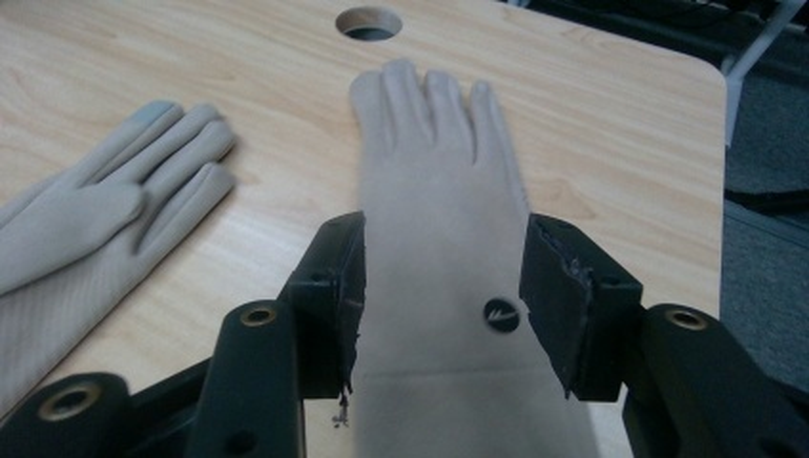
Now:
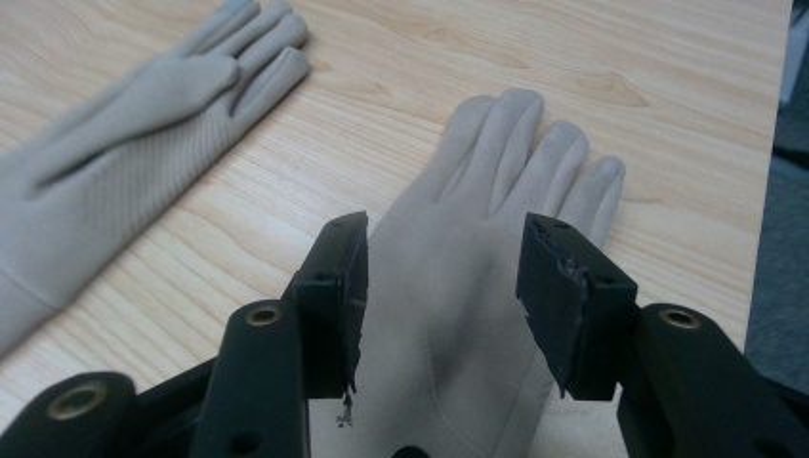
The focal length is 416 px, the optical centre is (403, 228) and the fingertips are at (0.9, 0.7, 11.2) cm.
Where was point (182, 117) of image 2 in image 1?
[72, 261]
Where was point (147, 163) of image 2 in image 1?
[24, 323]
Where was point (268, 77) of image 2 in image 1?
[182, 200]
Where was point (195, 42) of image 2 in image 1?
[98, 163]
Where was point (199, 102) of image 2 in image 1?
[95, 240]
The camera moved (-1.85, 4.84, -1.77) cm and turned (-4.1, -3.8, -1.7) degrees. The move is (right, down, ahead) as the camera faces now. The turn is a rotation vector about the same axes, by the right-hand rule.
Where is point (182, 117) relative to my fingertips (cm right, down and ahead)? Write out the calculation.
Match in image 1: (72, 261)
Lens distortion: small
With the camera's turn undone = (72, 261) rotated by (4.1, 3.8, 1.7) degrees = (115, 221)
Shift in y = 221 − 117 = 104 px
Pixels from centre = 221 − 228 = -7 px
Depth = (focal length × move down − pixels from centre × move ahead) / shift = (416 × 4.84 − (-7) × (-1.77)) / 104 = (2013.44 − 12.39) / 104 = 2001.05 / 104 = 19.2 cm
Right of the camera = (x − centre x) × depth / focal length = (182 − 403) × 19.2 / 416 = -10.2 cm
Down from the camera = (y − centre y) × depth / focal length = (117 − 228) × 19.2 / 416 = -5.1 cm
Offset = (right, down, depth) − fingertips = (-10.2, -5.1, 19.2) − (0.9, 0.7, 11.2) = (-11.1, -5.8, 8.0) cm
Between the fingers? no
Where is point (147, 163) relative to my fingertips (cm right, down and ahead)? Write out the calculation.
Match in image 1: (24, 323)
Lens distortion: small
With the camera's turn undone = (24, 323) rotated by (4.1, 3.8, 1.7) degrees = (74, 278)
Shift in y = 278 − 163 = 115 px
Pixels from centre = 278 − 228 = 50 px
Depth = (focal length × move down − pixels from centre × move ahead) / shift = (416 × 4.84 − 50 × (-1.77)) / 115 = (2013.44 − (-88.5)) / 115 = 2101.94 / 115 = 18.3 cm
Right of the camera = (x − centre x) × depth / focal length = (147 − 403) × 18.3 / 416 = -11.3 cm
Down from the camera = (y − centre y) × depth / focal length = (163 − 228) × 18.3 / 416 = -2.9 cm
Offset = (right, down, depth) − fingertips = (-11.3, -2.9, 18.3) − (0.9, 0.7, 11.2) = (-12.2, -3.6, 7.1) cm
Between the fingers? no
